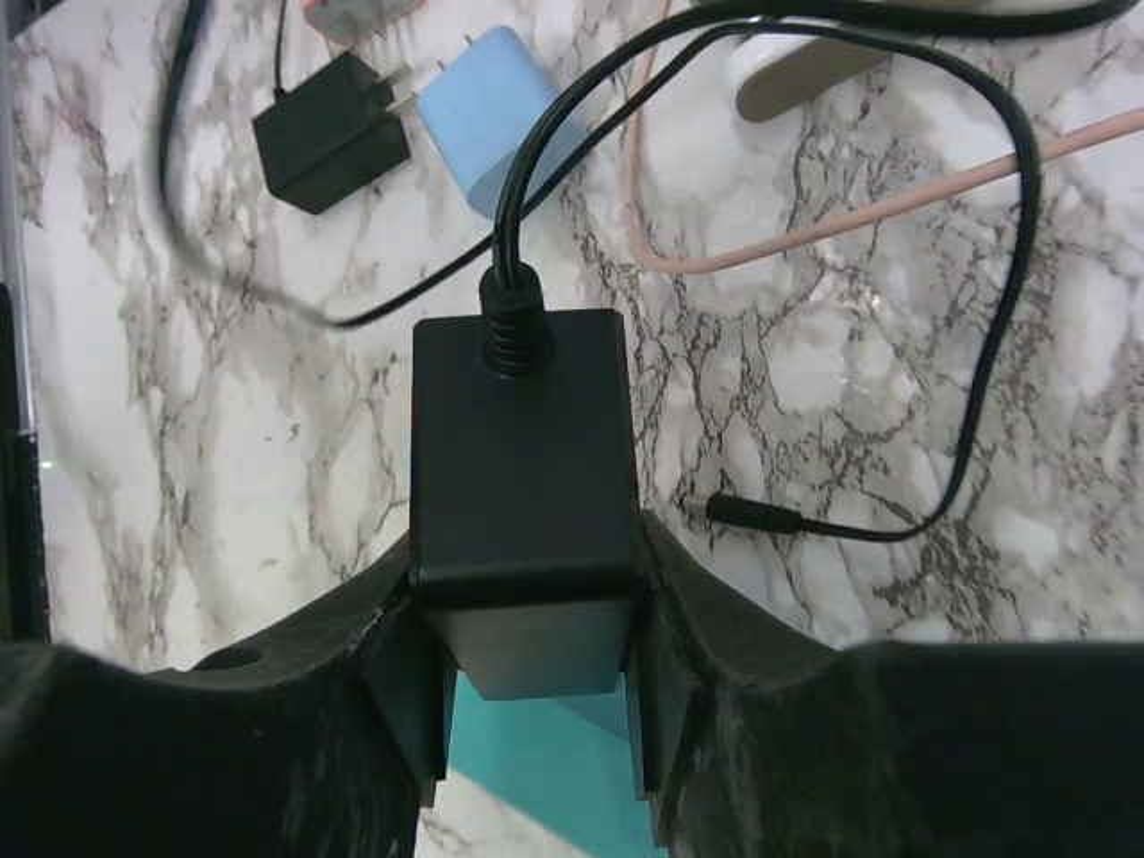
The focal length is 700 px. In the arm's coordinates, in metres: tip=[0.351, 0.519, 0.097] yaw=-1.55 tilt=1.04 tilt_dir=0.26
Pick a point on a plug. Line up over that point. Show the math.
Plug: pixel (331, 134)
Where the gripper would land: (650, 524)
Gap right in the image ~ -0.104 m
Gap up in the image ~ 0.137 m
Image right, in the arm's axes = (cos(yaw), sin(yaw)) = (cos(-1.55), sin(-1.55)) = (0.021, -1.000)
Image up, in the arm's axes = (-sin(yaw), cos(yaw)) = (1.000, 0.021)
Move = gap right * image right + gap up * image up = -0.104 * (0.021, -1.000) + 0.137 * (1.000, 0.021) = (0.135, 0.107) m
New position = tip + move = (0.351, 0.519) + (0.135, 0.107) = (0.486, 0.626) m
Length of the move = sqrt(0.135**2 + 0.107**2) = 0.172 m
Already lined up (within 0.02 m)? 0.172 >= 0.02, so no
